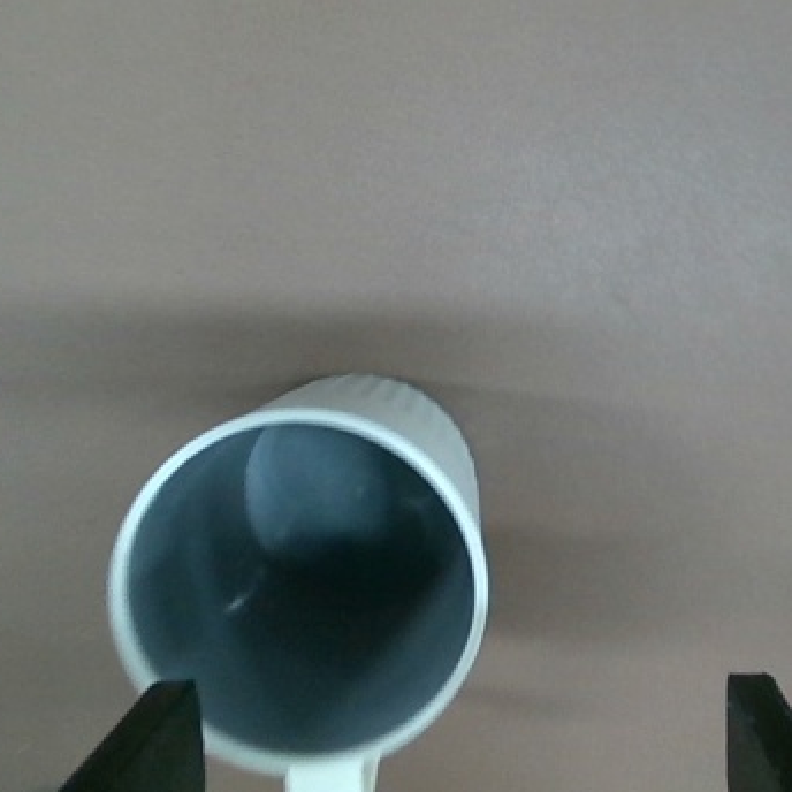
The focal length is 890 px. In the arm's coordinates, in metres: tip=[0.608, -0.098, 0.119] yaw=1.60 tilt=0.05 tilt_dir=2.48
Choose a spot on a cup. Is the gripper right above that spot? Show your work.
Cup: at (305, 599)
Going straight down, the gripper lands at: (470, 603)
Gap right in the image ≈ -0.054 m
Gap up in the image ≈ -0.019 m
Image right, in the arm's axes = (cos(yaw), sin(yaw)) = (cos(1.60), sin(1.60)) = (-0.029, 1.000)
Image up, in the arm's axes = (-sin(yaw), cos(yaw)) = (-1.000, -0.029)
Move = gap right × image right + gap up × image up = -0.054 × (-0.029, 1.000) + (-0.019) × (-1.000, -0.029) = (0.021, -0.053) m
Target = tip + move = (0.608, -0.098) + (0.021, -0.053) = (0.629, -0.151) m
Length of the move = √(0.021² + (-0.053)²) = 0.057 m
Lined up (within 0.02 m)? 0.057 ≥ 0.02, so no
